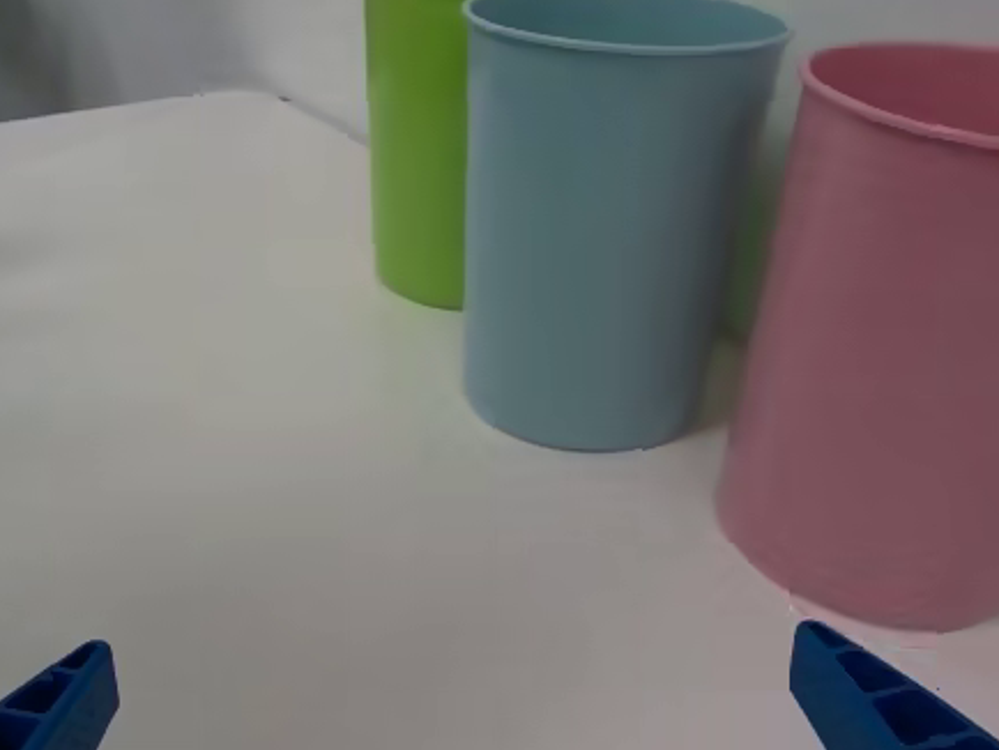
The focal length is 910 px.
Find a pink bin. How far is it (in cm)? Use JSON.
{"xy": [871, 433], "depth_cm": 36.1}
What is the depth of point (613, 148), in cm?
41.1
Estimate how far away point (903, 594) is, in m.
0.392
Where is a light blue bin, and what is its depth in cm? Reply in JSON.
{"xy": [606, 169], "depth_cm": 41.8}
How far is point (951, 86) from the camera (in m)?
0.403
